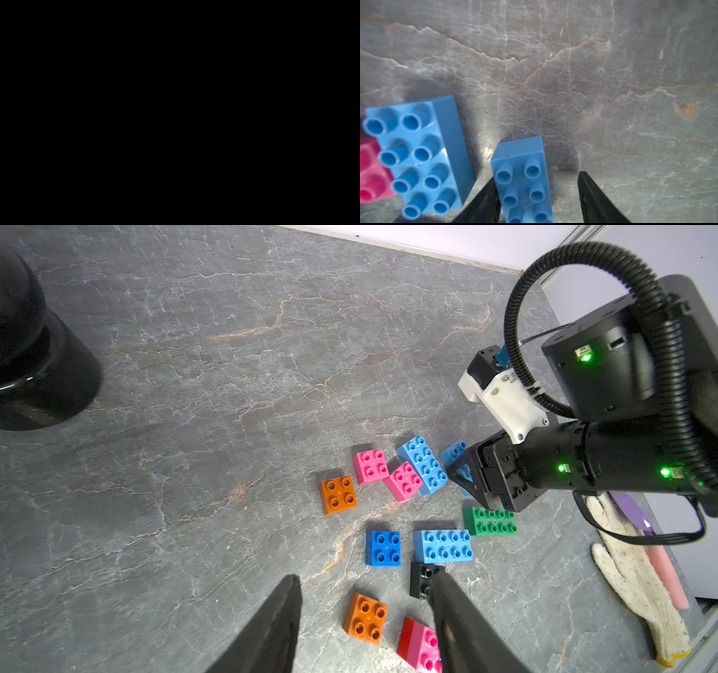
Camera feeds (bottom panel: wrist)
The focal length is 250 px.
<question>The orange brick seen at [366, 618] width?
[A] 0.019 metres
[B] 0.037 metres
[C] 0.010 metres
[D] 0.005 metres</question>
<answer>B</answer>
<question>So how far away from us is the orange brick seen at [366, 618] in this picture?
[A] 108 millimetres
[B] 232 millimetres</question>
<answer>B</answer>
